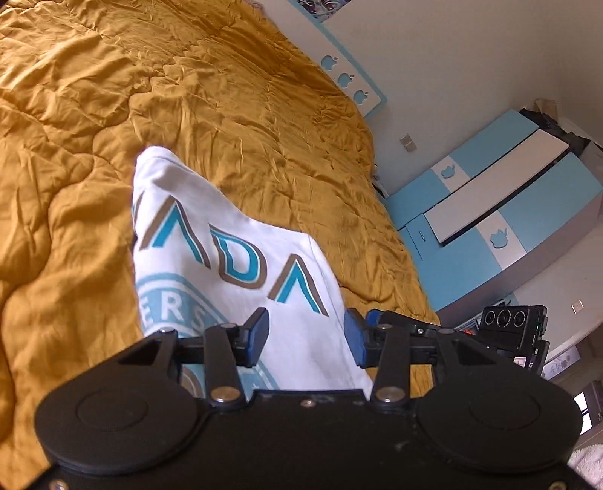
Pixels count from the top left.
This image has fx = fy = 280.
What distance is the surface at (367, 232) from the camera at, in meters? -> 0.85
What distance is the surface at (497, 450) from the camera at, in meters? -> 0.04
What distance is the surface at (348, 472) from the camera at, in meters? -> 0.04
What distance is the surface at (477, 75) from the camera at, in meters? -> 1.72
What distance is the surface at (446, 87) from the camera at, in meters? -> 1.81
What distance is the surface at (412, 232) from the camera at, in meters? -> 2.22
